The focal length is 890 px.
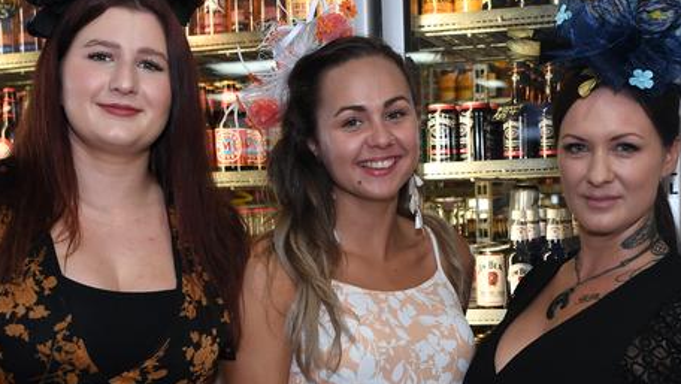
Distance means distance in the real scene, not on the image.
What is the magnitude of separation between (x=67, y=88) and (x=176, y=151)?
27 cm

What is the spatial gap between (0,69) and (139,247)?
63.5 inches

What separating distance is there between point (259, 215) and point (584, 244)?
158 cm

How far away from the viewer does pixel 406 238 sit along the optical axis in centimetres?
212

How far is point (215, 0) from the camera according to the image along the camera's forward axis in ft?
10.3

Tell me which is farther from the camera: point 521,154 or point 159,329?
point 521,154

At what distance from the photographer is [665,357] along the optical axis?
1579mm

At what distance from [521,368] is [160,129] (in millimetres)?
836

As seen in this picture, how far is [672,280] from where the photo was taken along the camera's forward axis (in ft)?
5.45

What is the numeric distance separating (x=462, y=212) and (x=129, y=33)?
5.67 ft

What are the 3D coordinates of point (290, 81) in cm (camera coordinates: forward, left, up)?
(204, 11, 25)

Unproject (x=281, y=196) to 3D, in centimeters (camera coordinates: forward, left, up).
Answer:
(202, 13, -1)

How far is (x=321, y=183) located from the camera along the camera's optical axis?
1.99 m

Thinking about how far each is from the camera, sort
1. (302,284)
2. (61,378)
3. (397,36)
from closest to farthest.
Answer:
(61,378), (302,284), (397,36)

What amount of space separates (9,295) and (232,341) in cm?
45

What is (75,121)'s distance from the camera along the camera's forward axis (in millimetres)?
1630

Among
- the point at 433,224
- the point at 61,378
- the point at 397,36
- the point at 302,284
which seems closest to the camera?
the point at 61,378

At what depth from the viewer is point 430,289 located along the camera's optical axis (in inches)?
78.3

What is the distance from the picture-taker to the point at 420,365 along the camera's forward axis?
1852 mm

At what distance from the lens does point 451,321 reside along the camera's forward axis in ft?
6.40

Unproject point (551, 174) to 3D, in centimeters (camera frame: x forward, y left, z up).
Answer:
(270, -63, 5)

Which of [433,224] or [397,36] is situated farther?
[397,36]

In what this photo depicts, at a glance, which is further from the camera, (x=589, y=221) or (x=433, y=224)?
(x=433, y=224)
